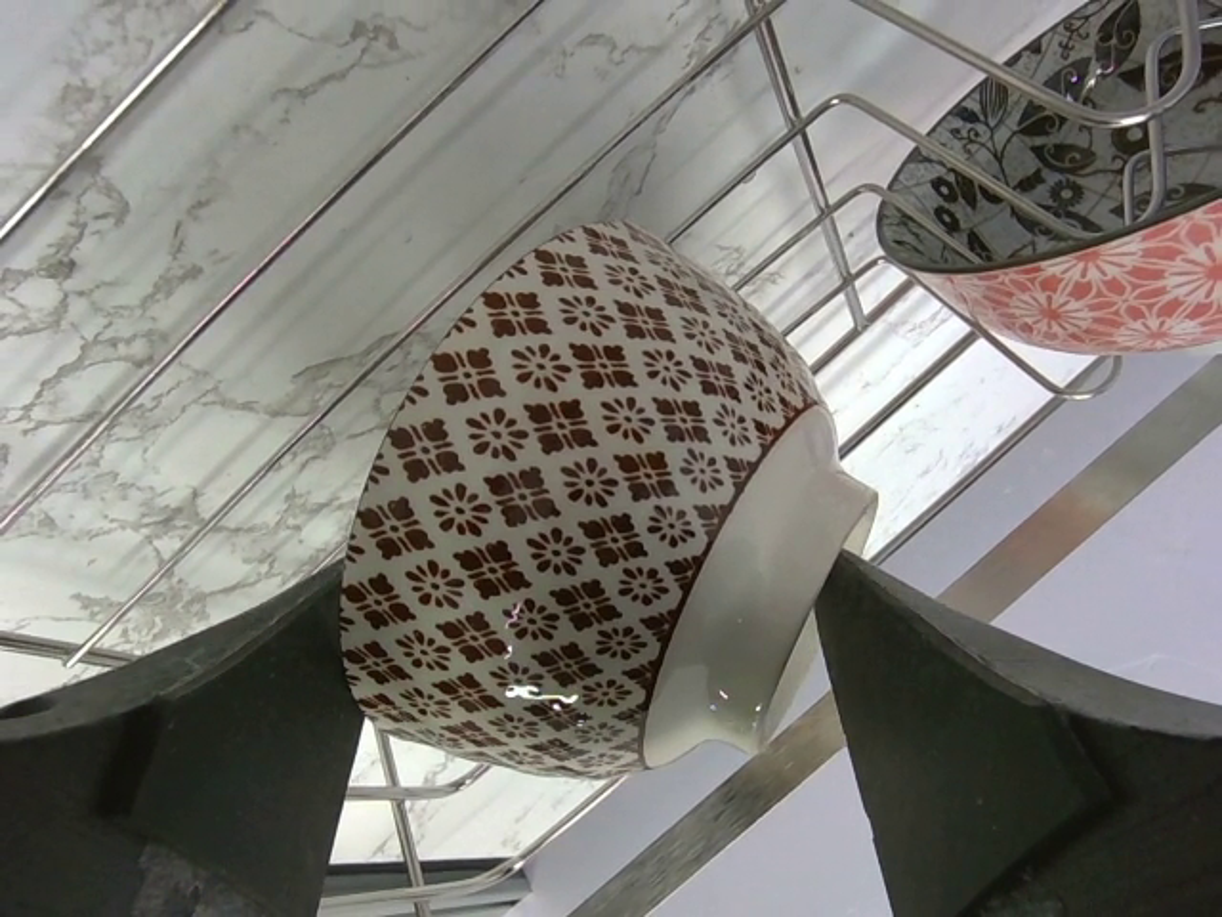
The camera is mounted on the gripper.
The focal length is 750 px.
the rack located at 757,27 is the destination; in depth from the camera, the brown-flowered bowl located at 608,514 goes farther
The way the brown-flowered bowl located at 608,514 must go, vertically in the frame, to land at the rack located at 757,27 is up.
